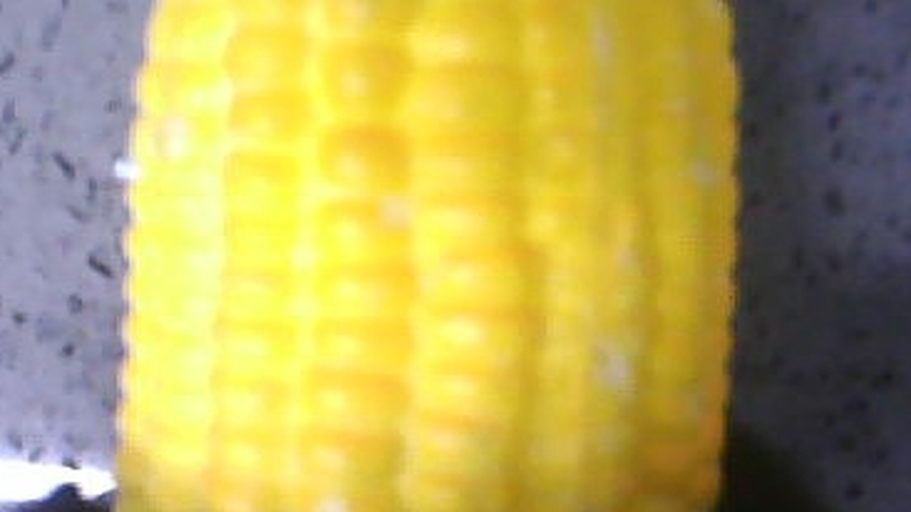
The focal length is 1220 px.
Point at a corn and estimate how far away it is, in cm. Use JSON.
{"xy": [435, 187], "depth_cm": 8.8}
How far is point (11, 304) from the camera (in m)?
0.137
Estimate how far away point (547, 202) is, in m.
0.089
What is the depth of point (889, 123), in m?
0.134
